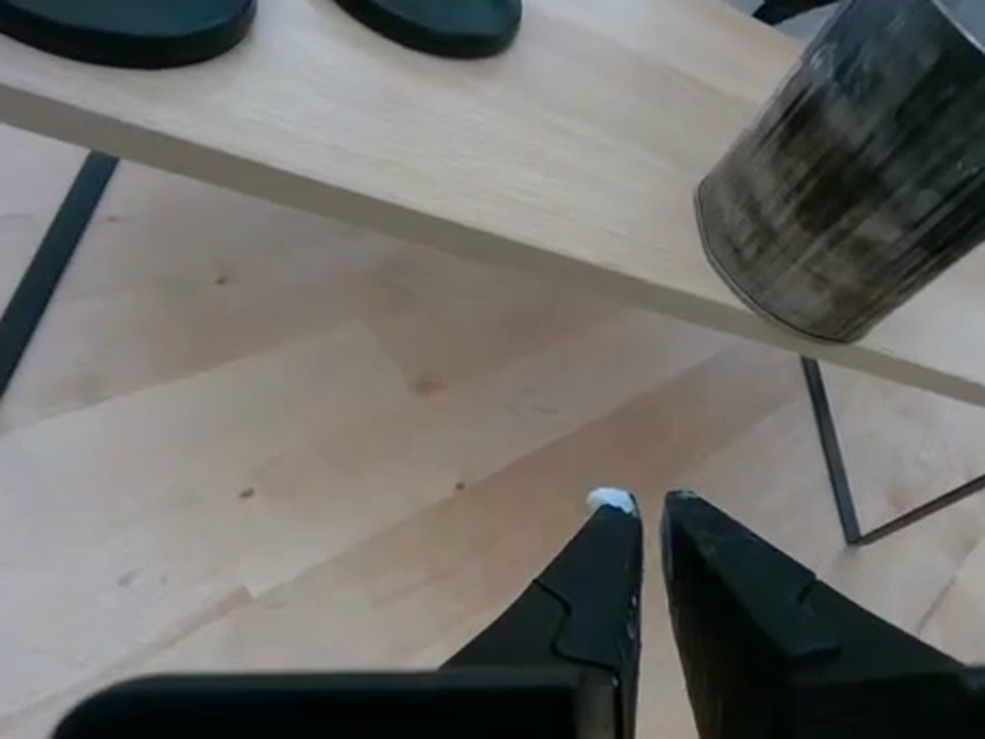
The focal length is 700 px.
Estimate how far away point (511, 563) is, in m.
0.29
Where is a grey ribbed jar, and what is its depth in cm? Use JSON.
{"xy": [942, 108], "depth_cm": 16.4}
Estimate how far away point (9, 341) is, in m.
0.25
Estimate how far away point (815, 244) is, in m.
0.20
